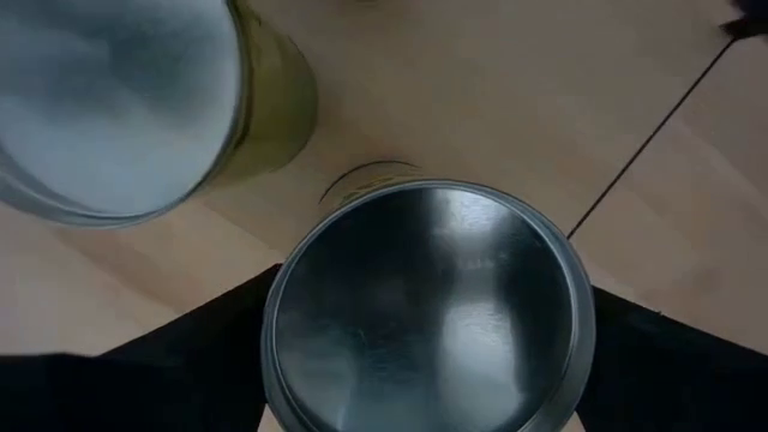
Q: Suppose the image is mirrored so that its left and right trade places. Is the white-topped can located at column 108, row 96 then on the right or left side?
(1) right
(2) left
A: (1) right
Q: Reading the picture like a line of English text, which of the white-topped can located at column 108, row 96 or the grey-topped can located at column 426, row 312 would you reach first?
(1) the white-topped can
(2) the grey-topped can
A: (1) the white-topped can
